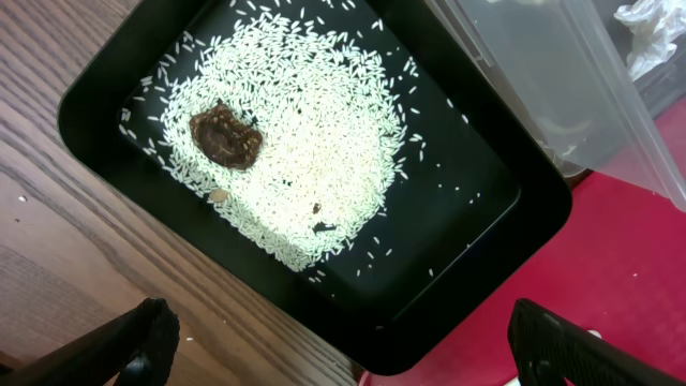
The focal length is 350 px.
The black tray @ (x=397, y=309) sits 0.200 m from the gripper's fingertips.
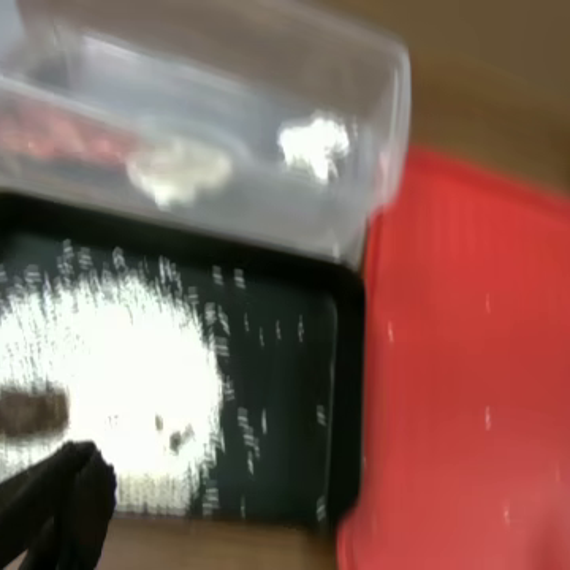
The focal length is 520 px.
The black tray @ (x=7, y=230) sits 0.356 m from the gripper's fingertips.
